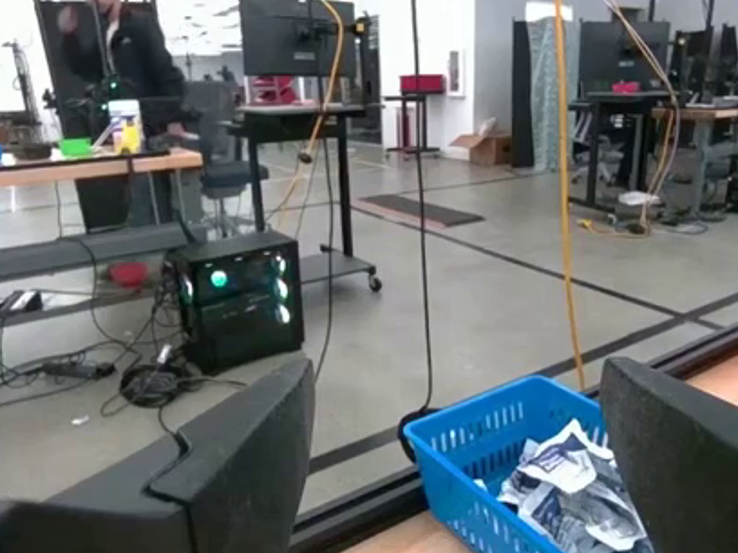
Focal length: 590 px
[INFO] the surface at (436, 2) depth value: 4.70 metres
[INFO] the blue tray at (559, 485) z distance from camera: 0.29 metres
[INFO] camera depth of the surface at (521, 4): 4.56 metres
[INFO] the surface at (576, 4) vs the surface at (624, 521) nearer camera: The surface at (624, 521)
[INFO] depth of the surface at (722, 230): 3.07 metres
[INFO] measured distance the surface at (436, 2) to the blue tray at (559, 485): 5.01 metres
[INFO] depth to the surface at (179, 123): 2.40 metres
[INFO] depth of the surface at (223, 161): 2.50 metres
